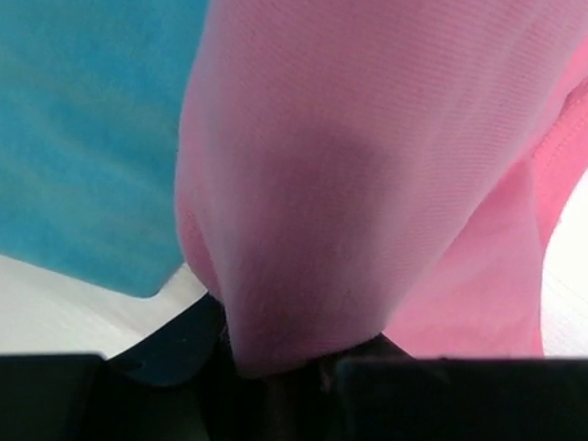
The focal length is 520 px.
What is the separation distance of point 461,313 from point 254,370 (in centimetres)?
17.8

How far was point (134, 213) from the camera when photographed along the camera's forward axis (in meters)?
0.193

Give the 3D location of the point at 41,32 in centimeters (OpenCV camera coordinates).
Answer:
(-7.8, -5.9, 15.9)

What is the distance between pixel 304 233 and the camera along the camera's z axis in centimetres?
8.1

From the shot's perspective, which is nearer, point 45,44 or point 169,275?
point 45,44

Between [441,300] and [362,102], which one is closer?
[362,102]

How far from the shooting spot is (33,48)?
161mm

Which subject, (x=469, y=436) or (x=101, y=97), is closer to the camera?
(x=469, y=436)

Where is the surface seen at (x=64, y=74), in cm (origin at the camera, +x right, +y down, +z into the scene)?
(-7.3, -4.6, 16.4)

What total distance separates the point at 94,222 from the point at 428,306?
0.150 m

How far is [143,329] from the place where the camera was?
257mm

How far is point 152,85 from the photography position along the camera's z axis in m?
0.167

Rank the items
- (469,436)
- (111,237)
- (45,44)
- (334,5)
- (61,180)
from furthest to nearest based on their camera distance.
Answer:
(111,237), (61,180), (45,44), (334,5), (469,436)

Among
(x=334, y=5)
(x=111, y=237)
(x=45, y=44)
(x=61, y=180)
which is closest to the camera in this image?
(x=334, y=5)

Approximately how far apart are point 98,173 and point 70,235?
0.036 m

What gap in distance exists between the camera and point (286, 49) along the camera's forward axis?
0.235ft

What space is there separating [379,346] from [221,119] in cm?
4.4

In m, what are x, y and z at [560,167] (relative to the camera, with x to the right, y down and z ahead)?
(0.117, -0.023, 0.224)

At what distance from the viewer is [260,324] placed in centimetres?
8.6

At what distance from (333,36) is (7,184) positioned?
154 mm

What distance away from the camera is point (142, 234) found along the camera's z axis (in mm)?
204

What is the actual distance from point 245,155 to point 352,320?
3.3 cm

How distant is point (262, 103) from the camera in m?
0.076
